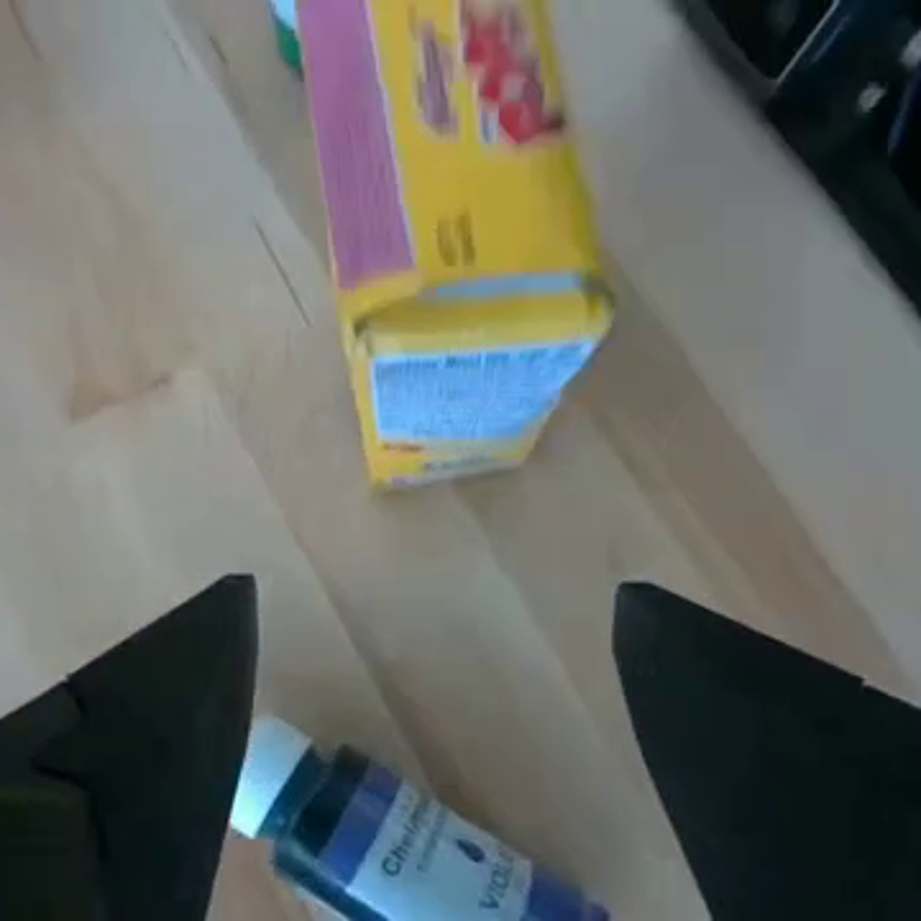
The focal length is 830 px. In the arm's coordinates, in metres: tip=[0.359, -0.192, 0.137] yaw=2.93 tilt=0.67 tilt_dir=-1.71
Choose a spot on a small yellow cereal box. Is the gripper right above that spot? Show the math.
Small yellow cereal box: at (461, 226)
Spot straight below the gripper: (428, 679)
Gap right in the picture ~ 0.004 m
Gap up in the picture ~ 0.052 m
Picture right, in the arm's axes = (cos(yaw), sin(yaw)) = (cos(2.93), sin(2.93)) = (-0.978, 0.210)
Picture up, in the arm's axes = (-sin(yaw), cos(yaw)) = (-0.210, -0.978)
Move = gap right * picture right + gap up * picture up = 0.004 * (-0.978, 0.210) + 0.052 * (-0.210, -0.978) = (-0.015, -0.050) m
New position = tip + move = (0.359, -0.192) + (-0.015, -0.050) = (0.344, -0.242) m
Distance to move = sqrt((-0.015)**2 + (-0.050)**2) = 0.052 m
Lined up (within 0.02 m)? 0.052 >= 0.02, so no
